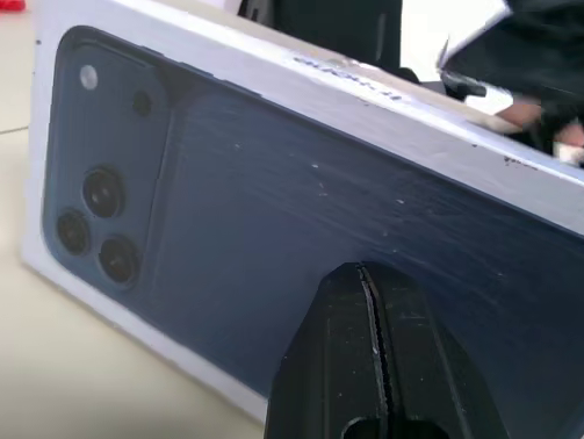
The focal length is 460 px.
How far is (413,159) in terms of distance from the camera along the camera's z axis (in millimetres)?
96

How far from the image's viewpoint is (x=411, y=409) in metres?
0.055

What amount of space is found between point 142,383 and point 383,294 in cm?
10.1

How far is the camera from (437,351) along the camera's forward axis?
0.215 feet

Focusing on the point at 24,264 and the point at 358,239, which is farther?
the point at 24,264

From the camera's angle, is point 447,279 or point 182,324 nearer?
point 447,279

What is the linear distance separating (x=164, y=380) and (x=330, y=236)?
0.261ft

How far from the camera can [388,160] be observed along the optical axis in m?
0.098

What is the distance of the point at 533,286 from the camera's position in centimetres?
9.0

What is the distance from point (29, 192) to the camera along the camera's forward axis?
15.3cm

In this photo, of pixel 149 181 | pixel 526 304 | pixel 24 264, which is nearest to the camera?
pixel 526 304

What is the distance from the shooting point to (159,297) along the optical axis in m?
0.137

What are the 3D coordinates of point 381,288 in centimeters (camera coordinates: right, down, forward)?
(1.5, 1.2, 7.8)

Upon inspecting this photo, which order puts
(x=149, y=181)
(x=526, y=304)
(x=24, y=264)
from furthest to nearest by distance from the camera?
(x=24, y=264) → (x=149, y=181) → (x=526, y=304)

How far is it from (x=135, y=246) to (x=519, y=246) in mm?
103

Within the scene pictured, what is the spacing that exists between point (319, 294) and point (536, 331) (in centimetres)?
5.0

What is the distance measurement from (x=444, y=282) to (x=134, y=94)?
3.65 inches

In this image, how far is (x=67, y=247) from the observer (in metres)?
0.151

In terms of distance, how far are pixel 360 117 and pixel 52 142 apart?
96 mm

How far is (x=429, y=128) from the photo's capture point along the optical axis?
0.093m

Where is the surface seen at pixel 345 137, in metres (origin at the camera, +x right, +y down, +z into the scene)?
(0.012, -0.018, 0.101)

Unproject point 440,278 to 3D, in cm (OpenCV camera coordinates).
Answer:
(3.3, 1.3, 9.9)

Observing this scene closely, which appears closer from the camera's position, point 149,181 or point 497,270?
point 497,270
